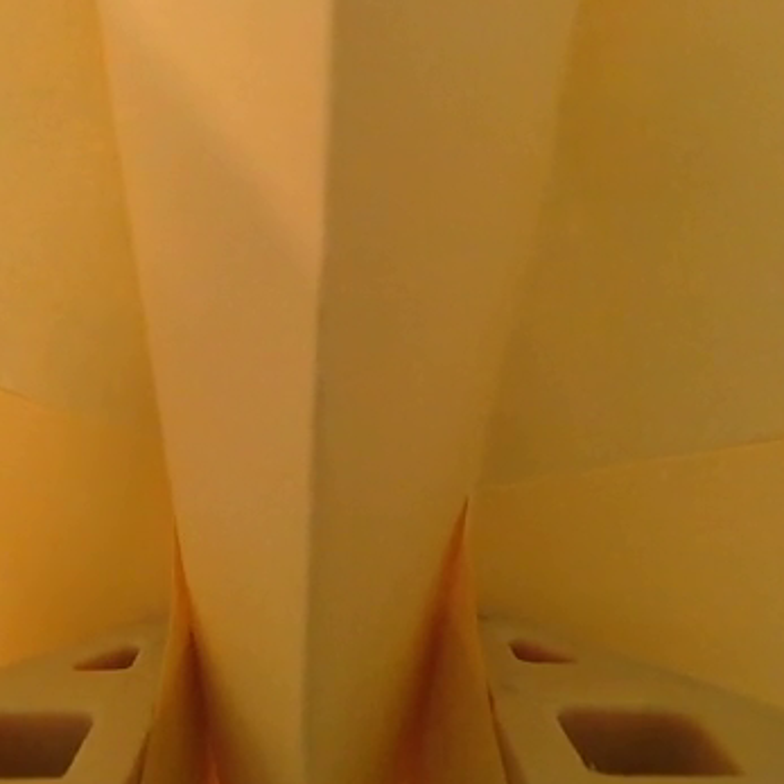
The off-center distance of the orange-yellow paper at [364, 163] from the gripper centerline is 0.3 centimeters right.
In camera coordinates, the orange-yellow paper at [364, 163] has a depth of 6.6 centimeters.
